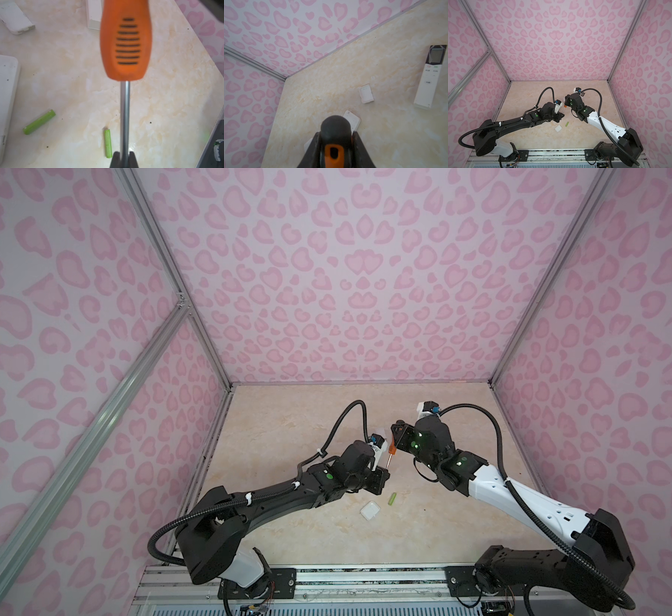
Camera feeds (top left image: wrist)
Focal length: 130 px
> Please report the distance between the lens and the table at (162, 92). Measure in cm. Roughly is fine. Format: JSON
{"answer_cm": 30}
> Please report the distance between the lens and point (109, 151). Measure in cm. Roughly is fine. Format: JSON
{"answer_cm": 21}
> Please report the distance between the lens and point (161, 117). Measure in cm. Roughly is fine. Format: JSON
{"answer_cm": 28}
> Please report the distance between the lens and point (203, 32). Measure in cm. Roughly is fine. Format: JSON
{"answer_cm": 48}
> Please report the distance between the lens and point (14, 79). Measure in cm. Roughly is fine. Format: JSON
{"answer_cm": 19}
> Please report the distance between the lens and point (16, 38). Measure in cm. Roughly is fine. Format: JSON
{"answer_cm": 22}
